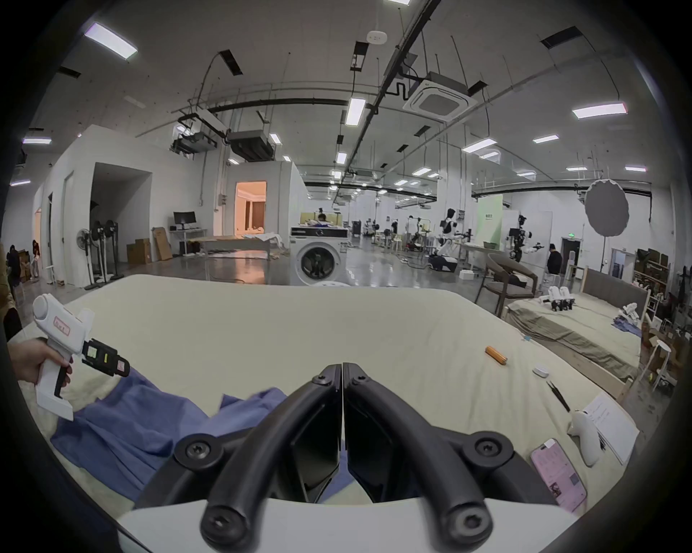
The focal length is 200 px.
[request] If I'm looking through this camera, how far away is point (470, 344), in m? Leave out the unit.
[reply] 0.502
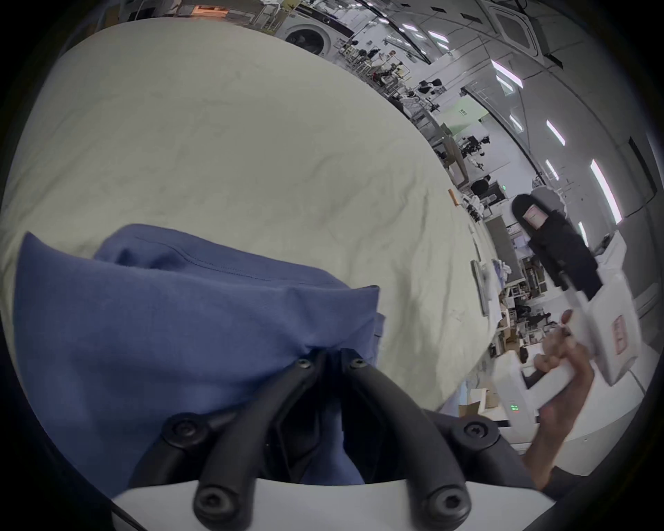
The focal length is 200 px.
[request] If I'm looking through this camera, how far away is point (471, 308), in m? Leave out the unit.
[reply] 0.360
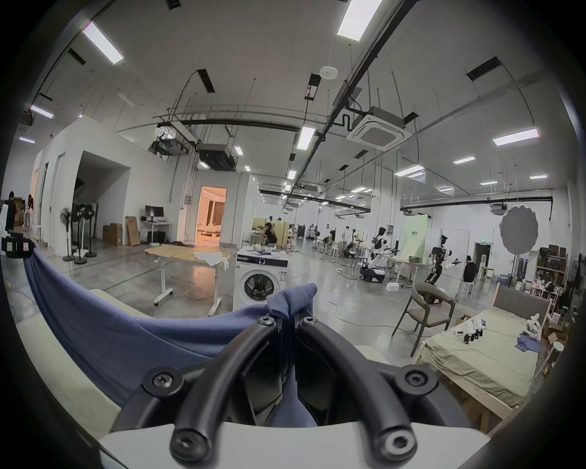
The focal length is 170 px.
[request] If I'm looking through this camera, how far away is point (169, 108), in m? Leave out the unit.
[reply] 3.363
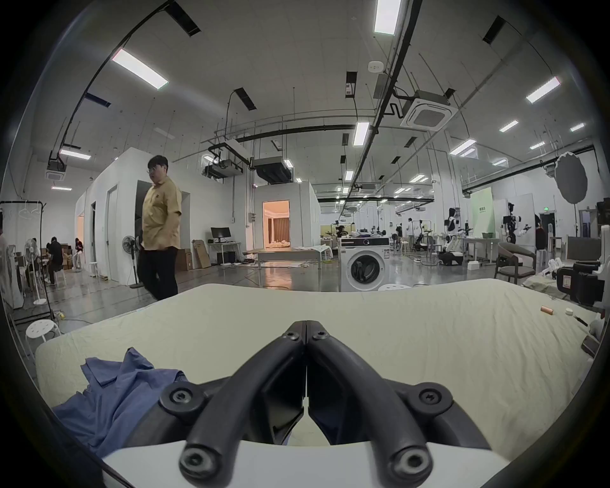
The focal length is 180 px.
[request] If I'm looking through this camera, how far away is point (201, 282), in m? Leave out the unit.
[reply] 3.267
